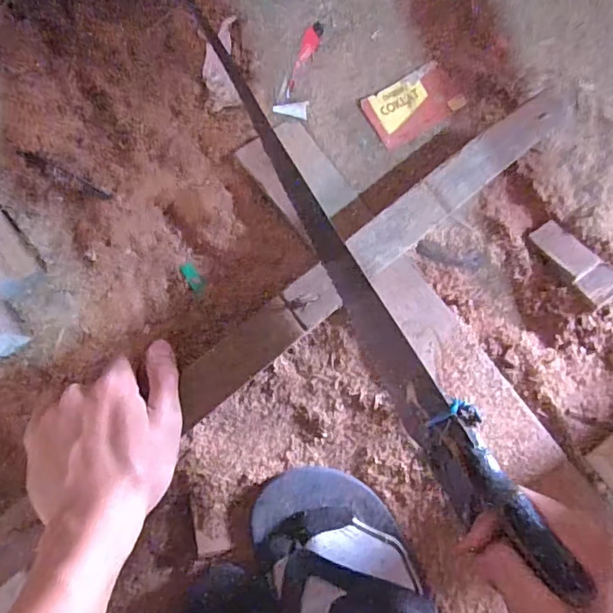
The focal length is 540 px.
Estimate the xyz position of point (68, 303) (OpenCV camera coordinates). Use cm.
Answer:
(-19.4, -0.2, 44.3)

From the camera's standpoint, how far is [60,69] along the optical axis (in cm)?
46.4

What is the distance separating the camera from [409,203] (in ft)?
1.401

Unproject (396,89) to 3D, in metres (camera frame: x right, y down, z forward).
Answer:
(0.081, -0.196, 0.490)

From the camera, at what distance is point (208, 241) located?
1.571 ft

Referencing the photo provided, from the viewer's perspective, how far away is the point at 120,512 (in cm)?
32.6

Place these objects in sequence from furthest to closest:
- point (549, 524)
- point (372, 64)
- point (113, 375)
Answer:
point (372, 64) > point (113, 375) > point (549, 524)

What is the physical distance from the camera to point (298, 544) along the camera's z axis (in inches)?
16.83

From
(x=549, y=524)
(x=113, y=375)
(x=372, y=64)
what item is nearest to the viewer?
(x=549, y=524)

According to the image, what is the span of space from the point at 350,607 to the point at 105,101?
0.456 metres

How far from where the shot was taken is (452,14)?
510 millimetres

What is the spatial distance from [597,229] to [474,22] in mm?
226

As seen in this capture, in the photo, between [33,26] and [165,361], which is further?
[33,26]

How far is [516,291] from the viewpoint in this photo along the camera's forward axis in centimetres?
49.8

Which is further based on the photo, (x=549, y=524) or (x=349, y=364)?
(x=349, y=364)

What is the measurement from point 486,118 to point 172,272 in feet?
1.054

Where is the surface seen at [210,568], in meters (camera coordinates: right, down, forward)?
(-0.076, 0.208, 0.430)

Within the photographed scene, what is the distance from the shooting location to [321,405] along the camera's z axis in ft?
1.530

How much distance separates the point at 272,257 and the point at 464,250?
177mm

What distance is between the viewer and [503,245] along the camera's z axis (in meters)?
0.499

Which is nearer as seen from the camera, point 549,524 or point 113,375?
point 549,524

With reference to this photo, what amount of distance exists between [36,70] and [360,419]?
403mm

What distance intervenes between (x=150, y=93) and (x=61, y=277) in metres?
0.178
